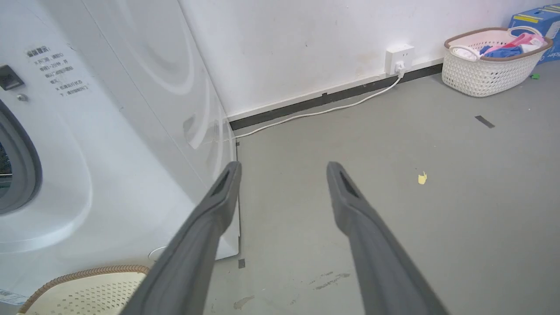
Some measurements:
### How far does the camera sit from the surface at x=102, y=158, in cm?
26.0 cm

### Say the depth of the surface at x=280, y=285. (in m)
0.455 m

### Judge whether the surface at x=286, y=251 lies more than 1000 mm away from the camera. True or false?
false

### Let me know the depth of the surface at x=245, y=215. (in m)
0.602 m

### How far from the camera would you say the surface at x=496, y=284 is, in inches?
14.6 in

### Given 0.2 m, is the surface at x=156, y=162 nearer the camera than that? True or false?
false

